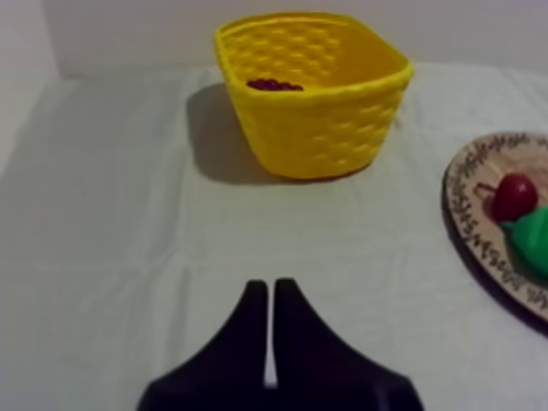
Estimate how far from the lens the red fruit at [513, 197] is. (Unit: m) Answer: 0.362 metres.
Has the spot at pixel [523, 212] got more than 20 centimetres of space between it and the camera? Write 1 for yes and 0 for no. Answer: 1
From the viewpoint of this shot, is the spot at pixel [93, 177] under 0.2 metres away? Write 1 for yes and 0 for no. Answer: 0
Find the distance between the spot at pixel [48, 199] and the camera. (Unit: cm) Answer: I'd say 42.9 centimetres.
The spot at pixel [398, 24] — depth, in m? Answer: Roughly 0.631 metres from the viewpoint.
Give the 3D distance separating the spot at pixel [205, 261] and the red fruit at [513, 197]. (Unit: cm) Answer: Approximately 29.7 centimetres.
